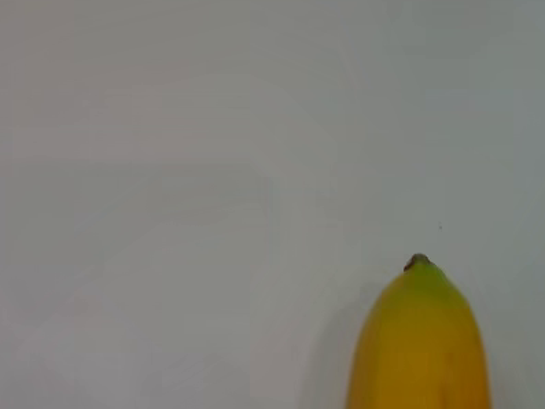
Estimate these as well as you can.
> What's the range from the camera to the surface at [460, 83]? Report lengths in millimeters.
The depth is 368 mm.
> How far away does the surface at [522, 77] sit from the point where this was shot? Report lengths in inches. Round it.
15 in.
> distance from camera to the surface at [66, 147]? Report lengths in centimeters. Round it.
About 32 cm from the camera.
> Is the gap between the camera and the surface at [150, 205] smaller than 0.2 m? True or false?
false
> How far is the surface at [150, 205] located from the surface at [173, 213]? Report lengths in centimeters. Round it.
1 cm
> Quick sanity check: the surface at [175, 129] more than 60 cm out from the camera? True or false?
false
